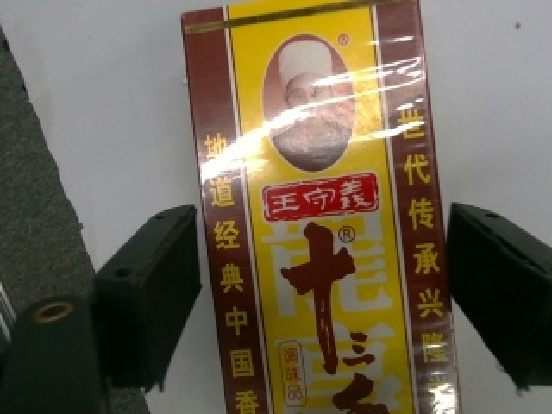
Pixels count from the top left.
Query: I'd like the distance from the camera to the spot at (364, 104).
Result: Around 89 mm
Query: depth check: the spot at (271, 45) beyond the spot at (104, 95)?
Result: No
Query: Estimate, in the real 3D scene, the distance from the spot at (242, 138) to the spot at (223, 294).
Result: Around 38 mm
Query: What depth would a depth sensor at the camera report for the spot at (242, 138)?
Result: Around 92 mm
